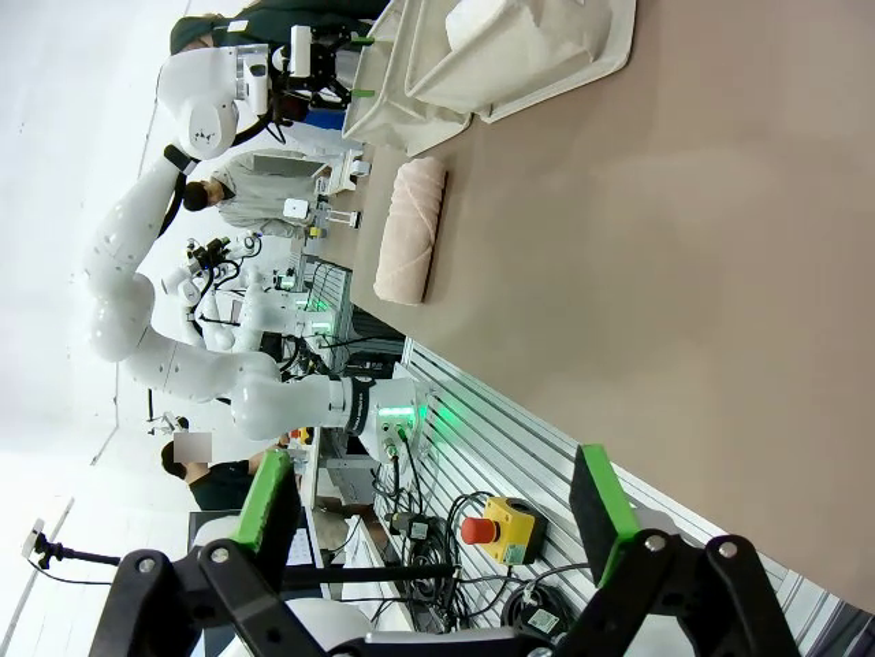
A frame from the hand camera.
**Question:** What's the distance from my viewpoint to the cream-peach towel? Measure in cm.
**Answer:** 68.9

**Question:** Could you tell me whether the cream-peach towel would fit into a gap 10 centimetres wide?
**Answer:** Yes

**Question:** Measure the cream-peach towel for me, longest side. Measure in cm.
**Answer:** 21.3

